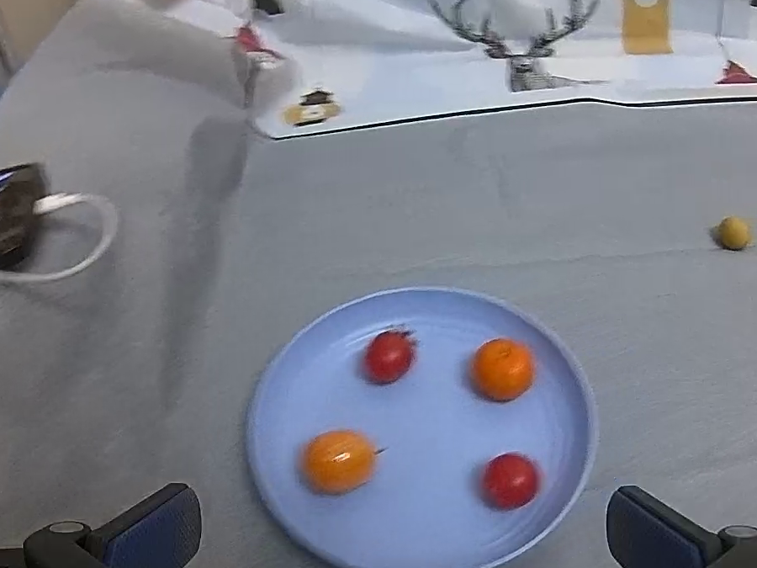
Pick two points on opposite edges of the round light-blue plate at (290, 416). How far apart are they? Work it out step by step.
Physical span ~ 20.3 cm
Opposite edges: (245, 435), (596, 435)
Span in pixels = 596 - 245 = 351 px
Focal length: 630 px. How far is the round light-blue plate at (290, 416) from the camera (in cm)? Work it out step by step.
Depth = focal length * physical span / span in pixels = 630 * 20.3 / 351 = 36.4 cm
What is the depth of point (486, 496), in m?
0.343
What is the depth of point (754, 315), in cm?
42.3
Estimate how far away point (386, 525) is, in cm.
33.9
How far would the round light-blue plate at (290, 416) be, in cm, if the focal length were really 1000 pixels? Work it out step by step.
Depth = focal length * physical span / span in pixels = 1000 * 20.3 / 351 = 57.8 cm
